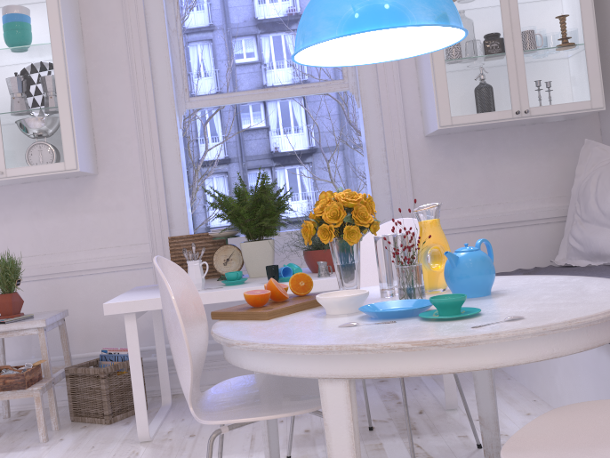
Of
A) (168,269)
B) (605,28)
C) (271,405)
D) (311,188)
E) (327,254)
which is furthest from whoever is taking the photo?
(311,188)

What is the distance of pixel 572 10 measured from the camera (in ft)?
12.9

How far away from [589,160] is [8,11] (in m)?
3.05

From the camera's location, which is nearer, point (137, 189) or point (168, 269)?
point (168, 269)

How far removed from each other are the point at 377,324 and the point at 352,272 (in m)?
0.51

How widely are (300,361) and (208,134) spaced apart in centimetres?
605

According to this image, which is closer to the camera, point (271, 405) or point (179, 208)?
point (271, 405)

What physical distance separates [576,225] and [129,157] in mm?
2374

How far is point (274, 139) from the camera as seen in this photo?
25.0 ft

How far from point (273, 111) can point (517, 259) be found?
3.82 m

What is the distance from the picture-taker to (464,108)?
3925mm

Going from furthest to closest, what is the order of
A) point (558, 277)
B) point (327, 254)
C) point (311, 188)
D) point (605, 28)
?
1. point (311, 188)
2. point (605, 28)
3. point (327, 254)
4. point (558, 277)

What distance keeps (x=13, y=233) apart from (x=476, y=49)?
2.64 metres

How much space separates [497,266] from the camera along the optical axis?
4346 mm

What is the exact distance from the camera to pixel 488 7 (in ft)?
12.8

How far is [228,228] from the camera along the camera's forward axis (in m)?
3.72

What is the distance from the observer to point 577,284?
2242 mm

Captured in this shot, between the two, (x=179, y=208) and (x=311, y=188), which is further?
(x=311, y=188)

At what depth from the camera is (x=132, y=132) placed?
4.28m

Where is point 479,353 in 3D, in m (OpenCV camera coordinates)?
(0.36, 0.26, 1.66)

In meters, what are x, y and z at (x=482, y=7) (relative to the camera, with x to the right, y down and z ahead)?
(0.87, -1.09, 3.91)

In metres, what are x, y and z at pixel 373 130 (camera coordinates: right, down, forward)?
(0.37, -0.54, 4.35)

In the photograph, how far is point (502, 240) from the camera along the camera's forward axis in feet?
14.2
